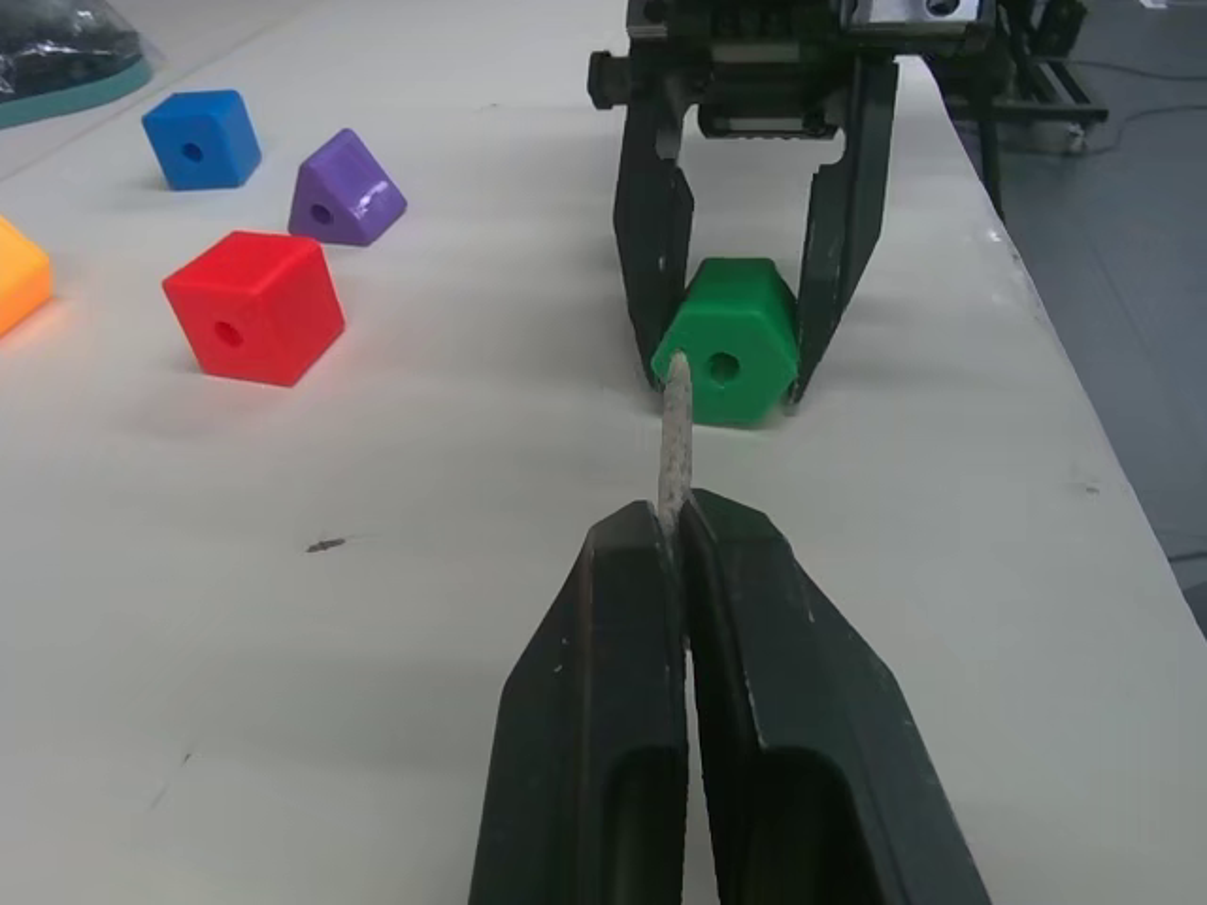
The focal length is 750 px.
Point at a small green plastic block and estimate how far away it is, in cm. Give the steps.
Pixel: (727, 338)
Edges: (726, 259), (726, 425)
Span in pixels = 425 - 259 = 166 px
True span: about 3.9 cm
Depth = focal length * true span / span in pixels = 750 * 3.9 / 166 = 17.6 cm
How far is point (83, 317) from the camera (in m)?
0.23
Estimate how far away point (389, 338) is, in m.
0.21
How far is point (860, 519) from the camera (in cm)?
15.3
